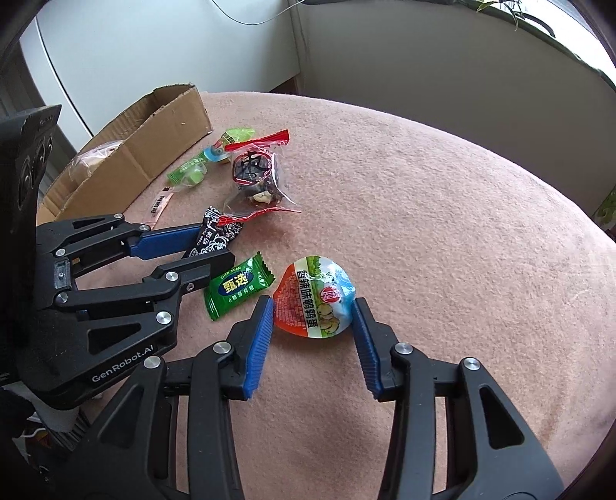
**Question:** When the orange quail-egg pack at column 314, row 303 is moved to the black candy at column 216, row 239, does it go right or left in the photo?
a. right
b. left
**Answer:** b.

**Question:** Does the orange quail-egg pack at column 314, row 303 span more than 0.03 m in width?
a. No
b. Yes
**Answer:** b.

